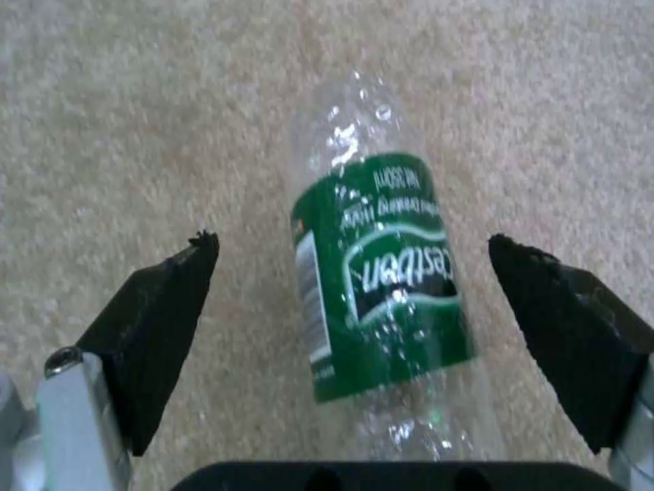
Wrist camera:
Does the green label fit in 3cm of space side to side? Reply YES or NO.
NO
What is the distance between the camera and the green label? Measure in cm. Roughly is fine.
10cm
For this image, determine the depth of the bottle. Measure in cm. Roughly is fine.
10cm
